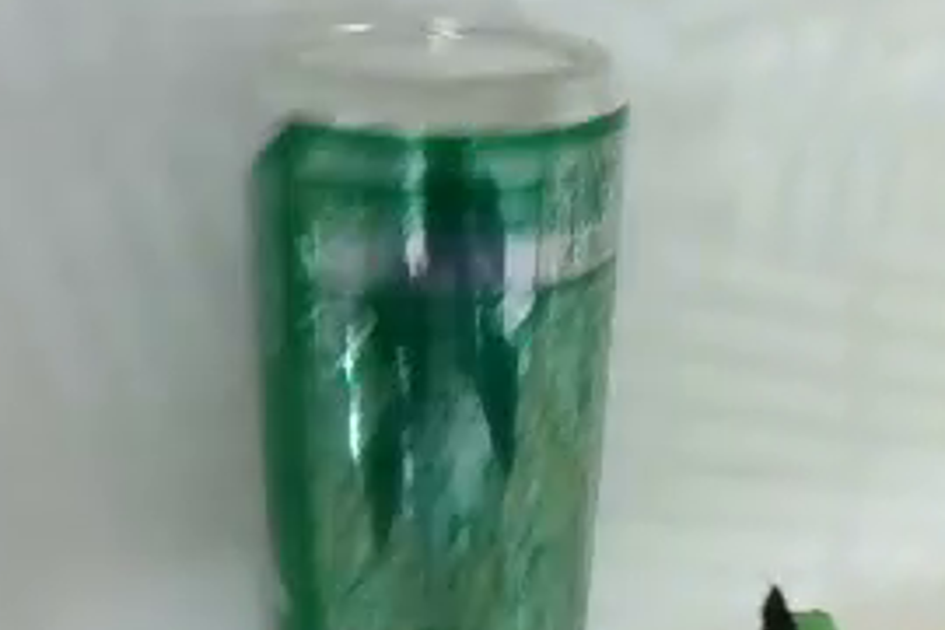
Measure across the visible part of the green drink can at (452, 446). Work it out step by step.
Physical size ~ 5.3 cm
Opposite edges: (265, 435), (600, 455)
Size in pixels = sqrt((600 - 265)**2 + (455 - 435)**2) = 336 px
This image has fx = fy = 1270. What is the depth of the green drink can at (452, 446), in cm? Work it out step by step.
Depth = focal length * physical size / size in pixels = 1270 * 5.3 / 336 = 20.0 cm
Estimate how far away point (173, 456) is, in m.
0.217
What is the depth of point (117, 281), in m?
0.203
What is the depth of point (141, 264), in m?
0.203
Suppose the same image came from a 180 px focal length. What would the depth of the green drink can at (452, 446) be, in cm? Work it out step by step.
Depth = focal length * physical size / size in pixels = 180 * 5.3 / 336 = 2.8 cm
